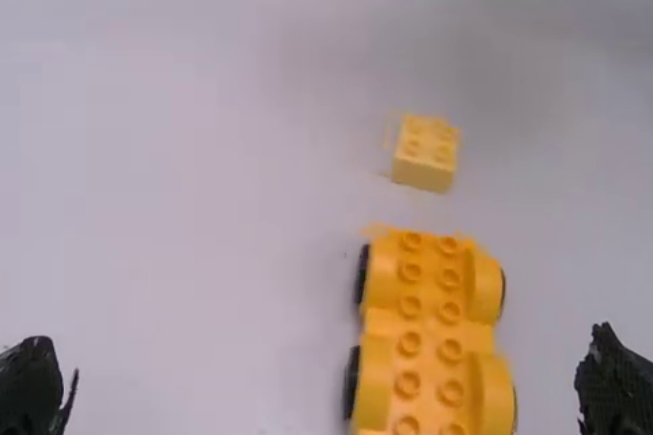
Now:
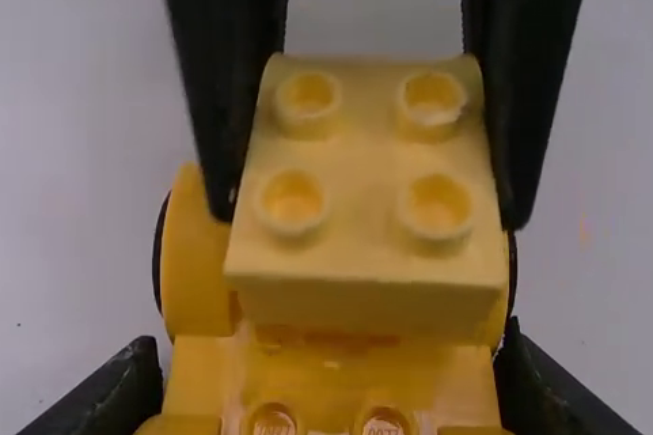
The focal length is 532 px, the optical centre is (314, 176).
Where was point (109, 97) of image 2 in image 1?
[306, 190]
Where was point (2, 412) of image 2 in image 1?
[275, 331]
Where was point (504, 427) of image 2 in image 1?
on the gripper
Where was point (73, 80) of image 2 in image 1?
[287, 178]
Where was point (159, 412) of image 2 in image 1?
on the gripper
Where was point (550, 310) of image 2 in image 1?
[518, 323]
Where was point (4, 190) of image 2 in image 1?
[260, 232]
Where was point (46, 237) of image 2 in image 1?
[284, 257]
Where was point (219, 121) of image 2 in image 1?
moved
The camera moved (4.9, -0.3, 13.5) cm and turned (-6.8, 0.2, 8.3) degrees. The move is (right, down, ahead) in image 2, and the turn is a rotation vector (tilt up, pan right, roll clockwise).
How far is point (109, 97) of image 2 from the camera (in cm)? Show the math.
In image 1: (306, 190)
Lens distortion: small
Corrected for the turn = (306, 190) rotated by (6.8, -0.2, -8.3) degrees = (302, 128)
Shift in x = 302 - 109 = 193 px
Pixels from centre = 302 - 314 = -12 px
Depth = (focal length · move right - pixels from centre · move ahead) / shift = (532 · 4.9 - (-12) · 13.5) / 193 = (2606.8 - (-162)) / 193 = 2768.8 / 193 = 14.3 cm
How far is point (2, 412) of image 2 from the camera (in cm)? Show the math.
In image 1: (275, 331)
Lens distortion: small
Corrected for the turn = (275, 331) rotated by (6.8, -0.2, -8.3) degrees = (292, 269)
Shift in x = 292 - 2 = 290 px
Pixels from centre = 292 - 314 = -22 px
Depth = (focal length · move right - pixels from centre · move ahead) / shift = (532 · 4.9 - (-22) · 13.5) / 290 = (2606.8 - (-297)) / 290 = 2903.8 / 290 = 10.0 cm
